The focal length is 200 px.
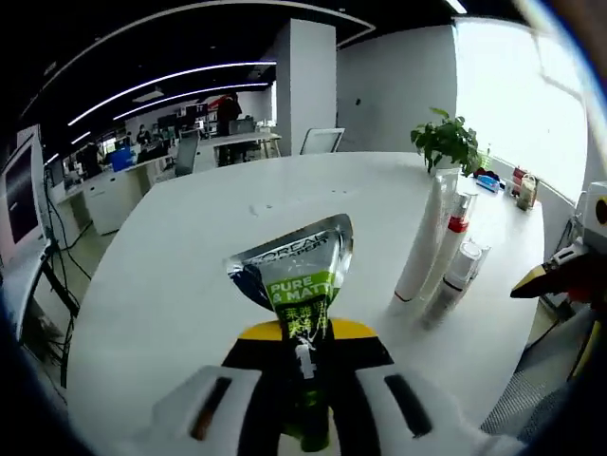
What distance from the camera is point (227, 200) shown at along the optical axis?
1.798 ft

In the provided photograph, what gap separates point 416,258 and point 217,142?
97.81 inches

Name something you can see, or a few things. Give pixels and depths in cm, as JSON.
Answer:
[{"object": "white table", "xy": [180, 257], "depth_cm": 32.6}, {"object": "potted plant", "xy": [446, 140], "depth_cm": 65.3}]

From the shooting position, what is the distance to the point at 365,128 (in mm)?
2931

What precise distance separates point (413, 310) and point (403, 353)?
71mm

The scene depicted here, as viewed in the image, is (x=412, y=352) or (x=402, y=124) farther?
(x=402, y=124)

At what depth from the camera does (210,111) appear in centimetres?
396.3

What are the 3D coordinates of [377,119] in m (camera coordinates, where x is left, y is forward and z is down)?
(-1.101, 2.644, -1.678)

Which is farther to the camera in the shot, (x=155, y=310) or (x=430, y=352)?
(x=155, y=310)

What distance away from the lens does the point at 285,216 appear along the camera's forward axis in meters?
0.460

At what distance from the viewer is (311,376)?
0.072m

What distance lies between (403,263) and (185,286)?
14.40 inches

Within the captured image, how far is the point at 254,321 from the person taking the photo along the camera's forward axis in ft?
0.745

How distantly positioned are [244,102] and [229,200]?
5.608 meters

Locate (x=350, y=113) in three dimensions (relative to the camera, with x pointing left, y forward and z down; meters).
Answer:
(-0.772, 3.094, -2.025)

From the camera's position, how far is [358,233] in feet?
1.301

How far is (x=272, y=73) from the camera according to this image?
4367 mm

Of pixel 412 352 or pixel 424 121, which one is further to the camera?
pixel 424 121
